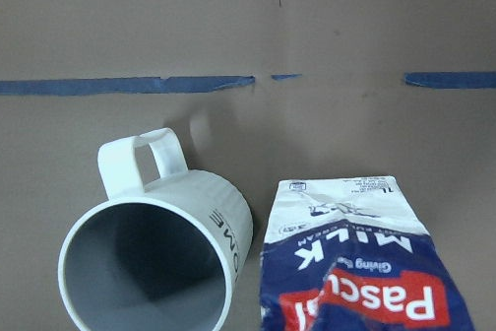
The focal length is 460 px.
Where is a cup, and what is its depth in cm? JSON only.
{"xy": [152, 260], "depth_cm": 29.6}
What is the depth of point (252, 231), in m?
0.306
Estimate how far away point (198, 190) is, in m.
0.247
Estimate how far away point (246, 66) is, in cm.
28.4
